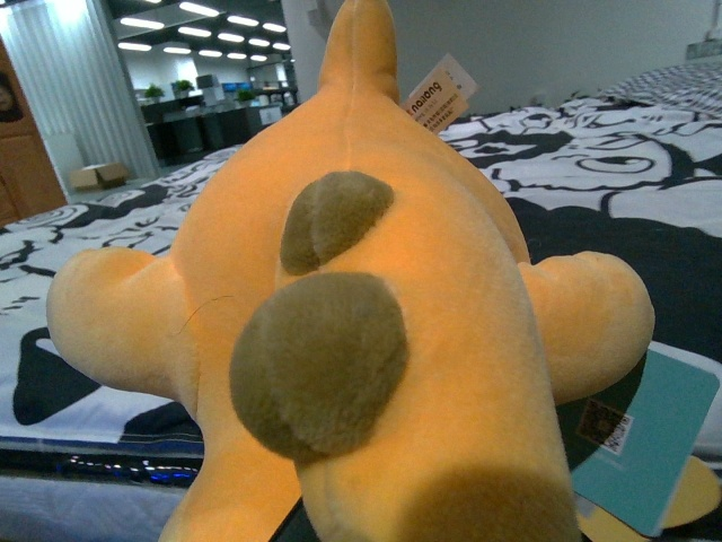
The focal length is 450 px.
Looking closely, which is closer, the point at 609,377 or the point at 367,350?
the point at 367,350

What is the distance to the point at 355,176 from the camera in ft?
0.243

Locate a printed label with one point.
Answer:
[439,93]

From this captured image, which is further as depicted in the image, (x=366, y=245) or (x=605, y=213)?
(x=605, y=213)

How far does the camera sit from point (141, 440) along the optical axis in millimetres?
240

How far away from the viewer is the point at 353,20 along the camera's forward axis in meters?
0.165

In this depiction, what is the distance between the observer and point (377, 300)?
0.187 feet

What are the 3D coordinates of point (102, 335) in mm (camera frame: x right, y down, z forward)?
(-72, 17, 125)

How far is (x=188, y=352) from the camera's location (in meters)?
0.117

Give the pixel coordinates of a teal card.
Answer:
[648, 442]

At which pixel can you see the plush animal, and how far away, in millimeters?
(371,338), 54 millimeters

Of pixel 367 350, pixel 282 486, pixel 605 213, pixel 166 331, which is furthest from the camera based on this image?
pixel 605 213

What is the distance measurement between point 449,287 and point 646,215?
1.274 feet

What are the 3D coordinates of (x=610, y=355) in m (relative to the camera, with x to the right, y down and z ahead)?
(0.064, 0.020, 0.114)

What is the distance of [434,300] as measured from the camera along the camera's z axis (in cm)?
6.1

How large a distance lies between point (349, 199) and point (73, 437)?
263 millimetres

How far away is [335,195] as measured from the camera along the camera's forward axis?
0.068 meters

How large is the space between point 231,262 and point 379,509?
3.24 inches

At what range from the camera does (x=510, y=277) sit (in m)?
0.076

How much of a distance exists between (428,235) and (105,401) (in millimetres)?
270
